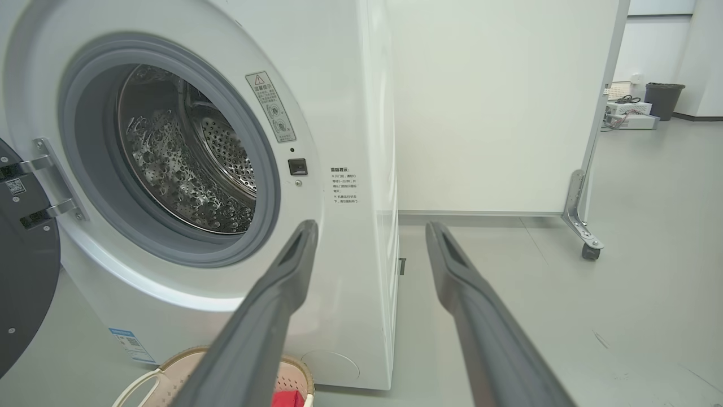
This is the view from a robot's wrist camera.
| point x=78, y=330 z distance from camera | 76.9 cm |
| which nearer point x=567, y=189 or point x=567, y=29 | point x=567, y=29 |
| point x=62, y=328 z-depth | 78.2 cm |
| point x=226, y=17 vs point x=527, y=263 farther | point x=527, y=263 |
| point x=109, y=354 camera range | 68.1 cm |
